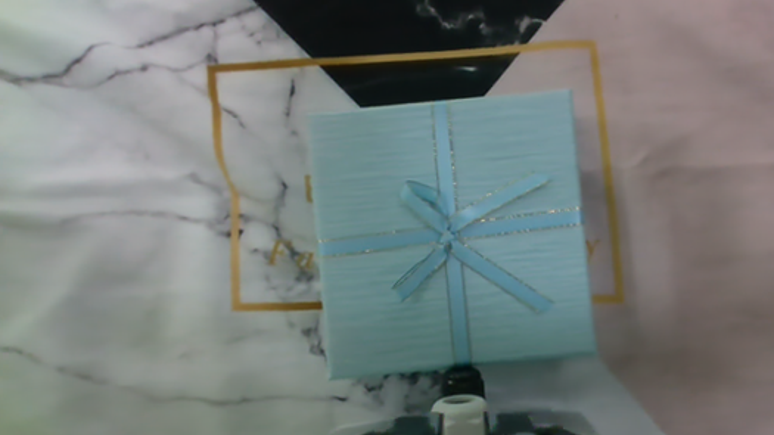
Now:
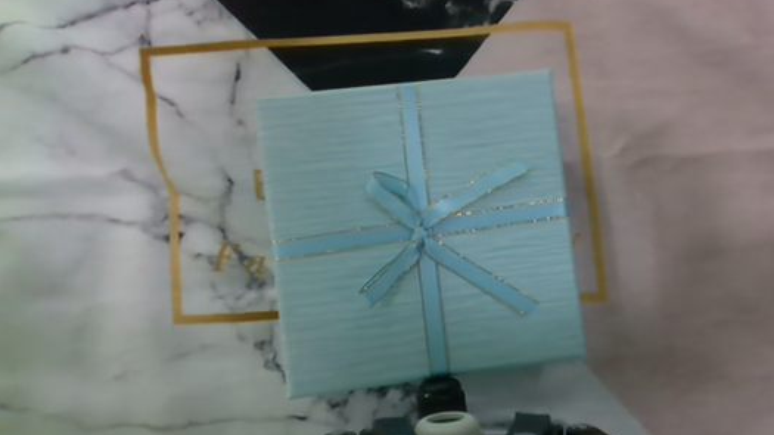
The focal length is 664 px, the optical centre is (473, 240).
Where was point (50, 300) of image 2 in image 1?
[127, 286]
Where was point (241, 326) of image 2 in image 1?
[290, 314]
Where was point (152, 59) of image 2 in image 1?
[218, 75]
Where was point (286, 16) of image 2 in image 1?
[336, 38]
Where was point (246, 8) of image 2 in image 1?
[301, 30]
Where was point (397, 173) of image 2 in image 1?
[429, 182]
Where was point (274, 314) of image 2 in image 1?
[319, 305]
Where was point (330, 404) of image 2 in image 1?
[367, 388]
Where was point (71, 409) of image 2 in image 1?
[142, 382]
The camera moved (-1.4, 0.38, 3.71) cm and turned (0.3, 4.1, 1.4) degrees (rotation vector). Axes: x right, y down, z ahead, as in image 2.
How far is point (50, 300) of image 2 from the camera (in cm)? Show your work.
Same point in image 1: (127, 286)
Lens distortion: small
Corrected for the turn = (127, 286) rotated by (-0.3, -4.1, -1.4) degrees = (65, 301)
Parallax in x = 65 - 50 = 15 px
Pixels from centre = 65 - 473 = -408 px
Depth = (focal length × move right - pixels from centre × move ahead) / parallax = (664 × (-1.4) - (-408) × 3.71) / 15 = (-929.6 - (-1513.68)) / 15 = 584.08 / 15 = 38.9 cm
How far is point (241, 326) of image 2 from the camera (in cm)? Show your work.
Same point in image 1: (290, 314)
Lens distortion: small
Corrected for the turn = (290, 314) rotated by (-0.3, -4.1, -1.4) degrees = (240, 324)
Parallax in y = 324 - 326 = -2 px, too small to triangulate
Depth by eye ≈ 39.5 cm
